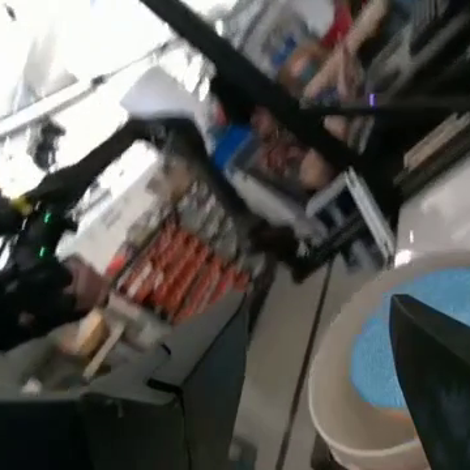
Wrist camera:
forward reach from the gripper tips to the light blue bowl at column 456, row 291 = 16 cm
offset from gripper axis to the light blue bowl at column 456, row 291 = 11 cm right / 8 cm down
